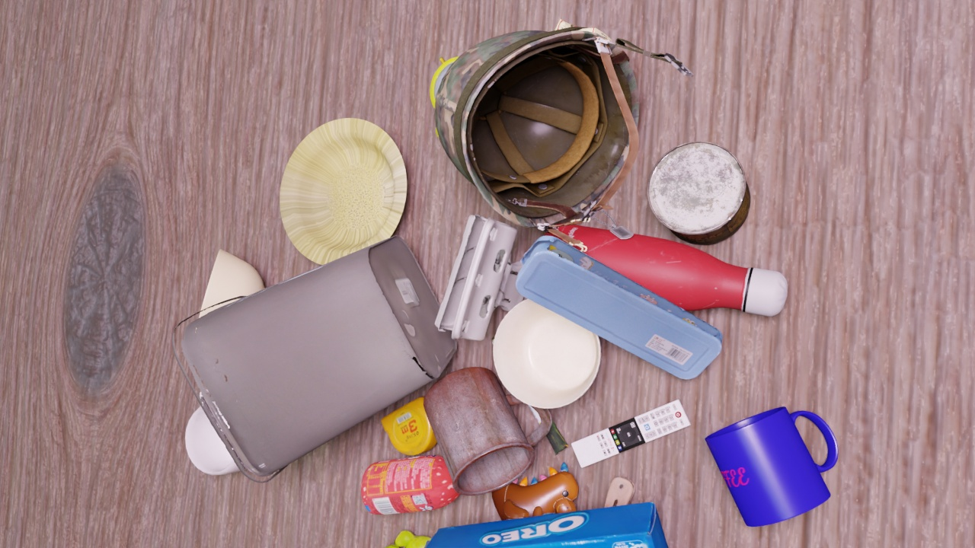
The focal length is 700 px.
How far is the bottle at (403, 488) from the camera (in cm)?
78.8
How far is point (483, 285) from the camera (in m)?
0.69
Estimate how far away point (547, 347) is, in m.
0.71
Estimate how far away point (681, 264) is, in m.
0.66
